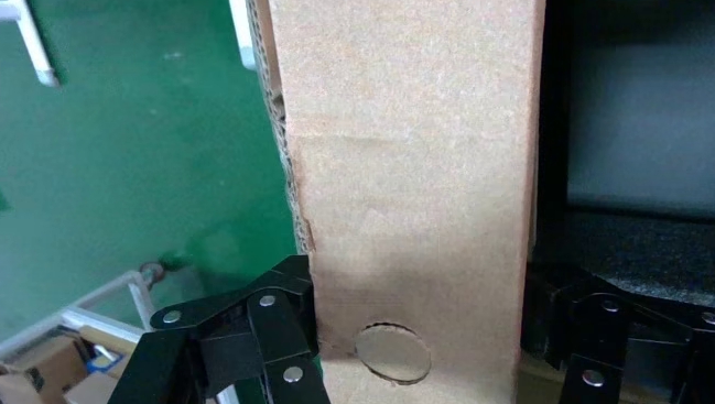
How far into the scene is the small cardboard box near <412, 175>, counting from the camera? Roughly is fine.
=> 5 in
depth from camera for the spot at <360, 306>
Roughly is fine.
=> 5 in
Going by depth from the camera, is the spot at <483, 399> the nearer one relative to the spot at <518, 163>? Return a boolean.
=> False
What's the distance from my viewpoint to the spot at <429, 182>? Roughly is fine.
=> 5 in
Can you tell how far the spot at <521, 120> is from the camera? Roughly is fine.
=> 4 in
